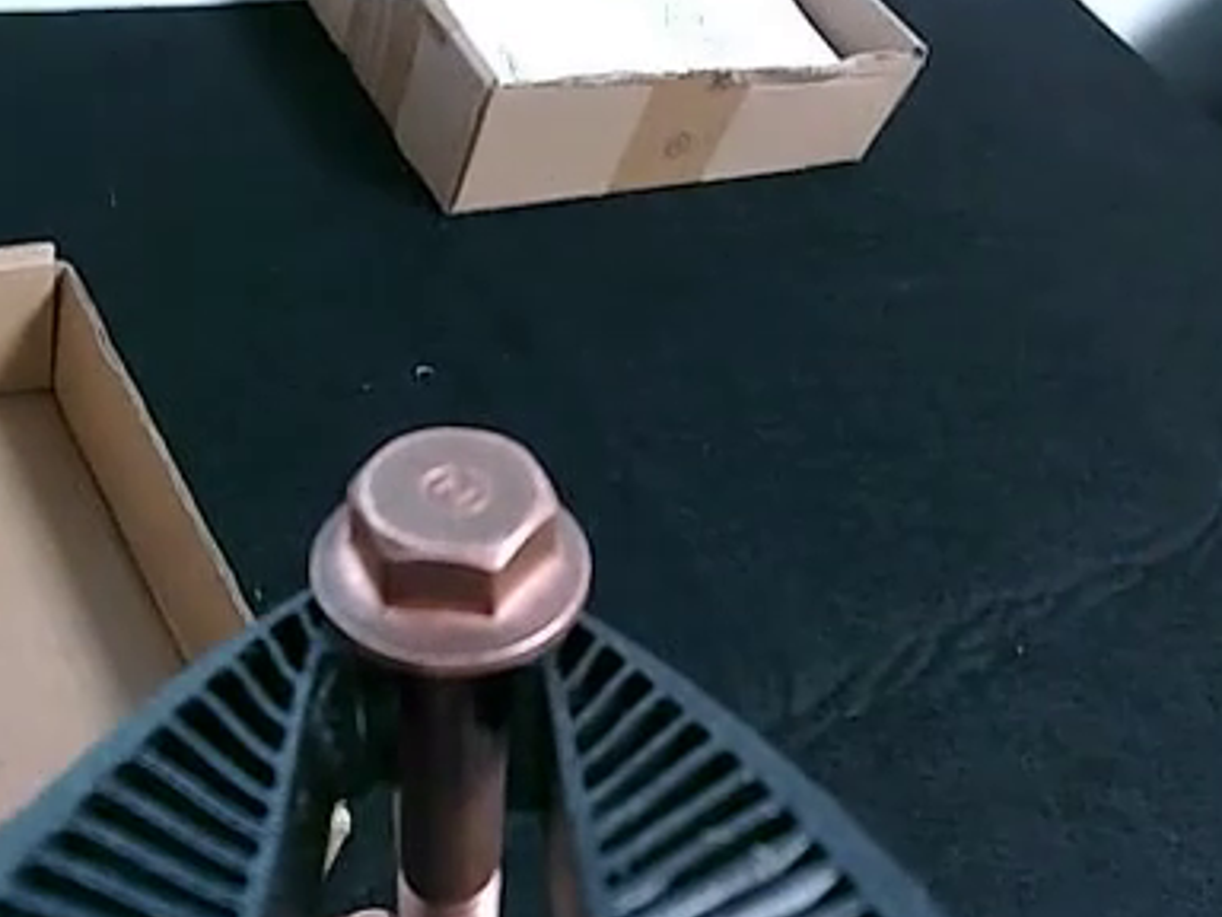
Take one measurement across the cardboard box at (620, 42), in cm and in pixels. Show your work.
Actual size: about 19.7 cm
Endpoints: (335, 40), (920, 46)
Apparent size = sqrt((920 - 335)^2 + (46 - 40)^2) = 585 px
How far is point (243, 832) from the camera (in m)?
0.094
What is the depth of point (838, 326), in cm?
45.4
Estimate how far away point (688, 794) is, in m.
0.097
